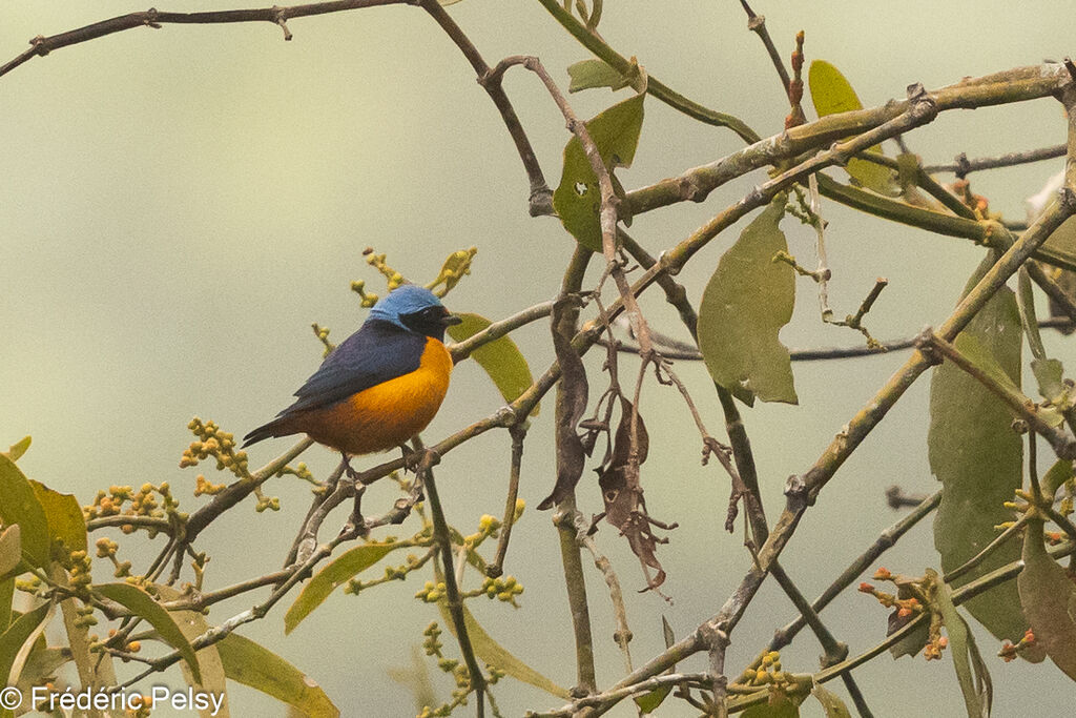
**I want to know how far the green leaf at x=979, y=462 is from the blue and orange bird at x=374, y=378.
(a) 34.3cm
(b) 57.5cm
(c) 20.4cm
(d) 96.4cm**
(a) 34.3cm

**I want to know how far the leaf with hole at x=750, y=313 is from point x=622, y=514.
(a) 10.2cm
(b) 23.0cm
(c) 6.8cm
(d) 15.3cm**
(d) 15.3cm

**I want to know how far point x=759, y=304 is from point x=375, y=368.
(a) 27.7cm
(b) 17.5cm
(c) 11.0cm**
(a) 27.7cm

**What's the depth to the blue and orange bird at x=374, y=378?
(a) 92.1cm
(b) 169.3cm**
(a) 92.1cm

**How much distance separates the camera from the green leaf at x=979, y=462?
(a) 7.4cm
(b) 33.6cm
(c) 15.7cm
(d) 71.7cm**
(d) 71.7cm

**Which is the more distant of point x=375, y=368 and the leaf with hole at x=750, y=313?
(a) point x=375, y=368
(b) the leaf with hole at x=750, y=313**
(a) point x=375, y=368

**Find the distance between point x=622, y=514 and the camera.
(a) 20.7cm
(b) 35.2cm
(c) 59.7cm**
(c) 59.7cm

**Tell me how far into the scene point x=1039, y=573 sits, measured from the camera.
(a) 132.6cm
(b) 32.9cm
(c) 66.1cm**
(c) 66.1cm

